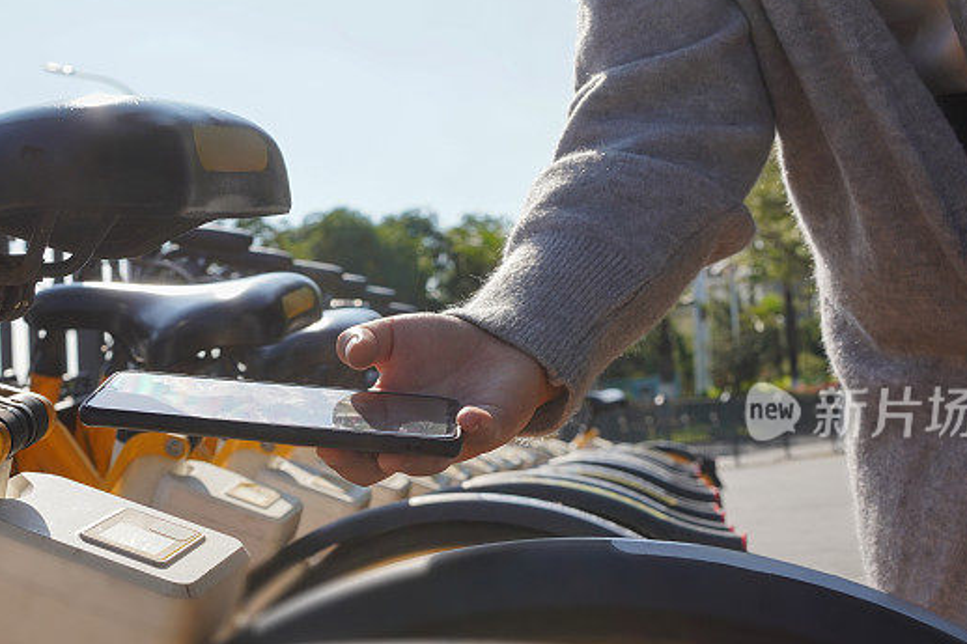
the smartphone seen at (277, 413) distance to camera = 0.74 metres
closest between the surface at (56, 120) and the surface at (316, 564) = the surface at (56, 120)
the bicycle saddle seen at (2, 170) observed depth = 0.77 metres
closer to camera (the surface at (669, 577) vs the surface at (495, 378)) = the surface at (669, 577)
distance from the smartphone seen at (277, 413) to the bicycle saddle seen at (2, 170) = 0.15 metres
